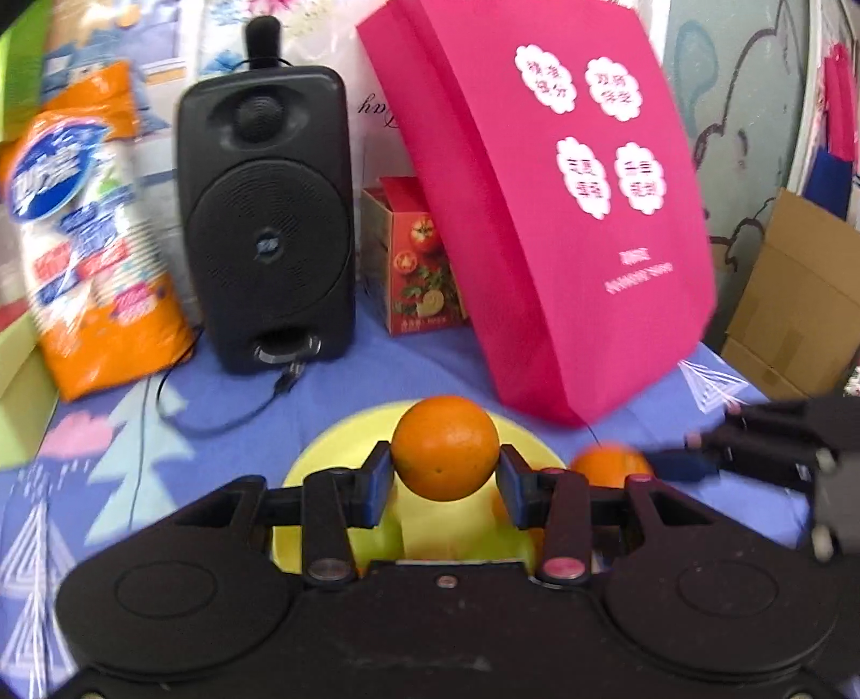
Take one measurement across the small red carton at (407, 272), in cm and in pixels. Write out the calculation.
Actual size ≈ 14.2 cm
Edges: (378, 186), (427, 331)
Apparent size = sqrt((427 - 378)^2 + (331 - 186)^2) = 153 px
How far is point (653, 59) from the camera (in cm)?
32.0
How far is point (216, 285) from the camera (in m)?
0.249
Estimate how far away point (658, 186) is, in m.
0.340
